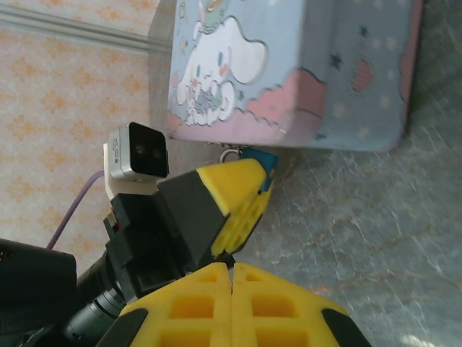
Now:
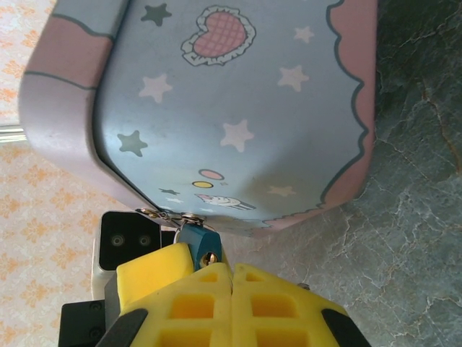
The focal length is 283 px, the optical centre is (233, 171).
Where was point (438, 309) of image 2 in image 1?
[338, 225]
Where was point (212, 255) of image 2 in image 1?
moved
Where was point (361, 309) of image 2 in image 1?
[284, 228]
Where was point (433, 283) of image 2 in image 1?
[340, 208]
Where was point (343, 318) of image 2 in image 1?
on the gripper
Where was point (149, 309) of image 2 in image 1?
on the gripper
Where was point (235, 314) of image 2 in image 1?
on the gripper
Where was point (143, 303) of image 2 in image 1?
on the gripper
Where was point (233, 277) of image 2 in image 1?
on the gripper
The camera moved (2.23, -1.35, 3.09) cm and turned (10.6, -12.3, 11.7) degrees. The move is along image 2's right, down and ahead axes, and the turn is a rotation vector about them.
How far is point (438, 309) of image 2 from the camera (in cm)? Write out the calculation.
Same point in image 1: (338, 225)
Lens distortion: small
Corrected for the turn = (338, 225) rotated by (-10.6, 12.3, -11.7) degrees = (439, 258)
Shift in y = 258 - 309 = -51 px
Pixels from centre = 258 - 171 = 87 px
Depth = (focal length * move down - pixels from centre * move ahead) / shift = (283 * (-1.35) - 87 * 3.09) / (-51) = (-382.05 - 268.83) / (-51) = -650.88 / (-51) = 12.8 cm
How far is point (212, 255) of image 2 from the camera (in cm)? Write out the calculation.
Same point in image 1: it moved, so can't triangulate
Estimated depth: about 11.5 cm
